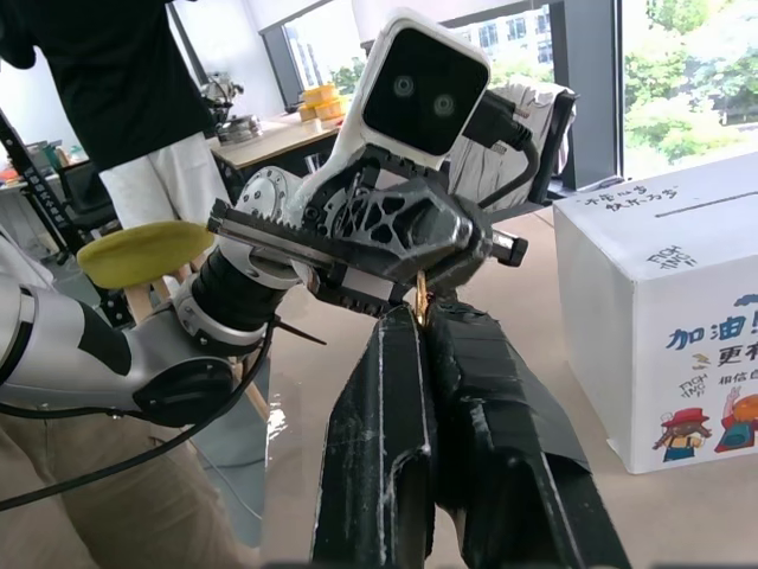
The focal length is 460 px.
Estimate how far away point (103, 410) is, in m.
0.31
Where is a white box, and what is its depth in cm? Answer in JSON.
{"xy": [659, 251], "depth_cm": 27.8}
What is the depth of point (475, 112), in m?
0.21
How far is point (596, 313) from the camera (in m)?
0.33
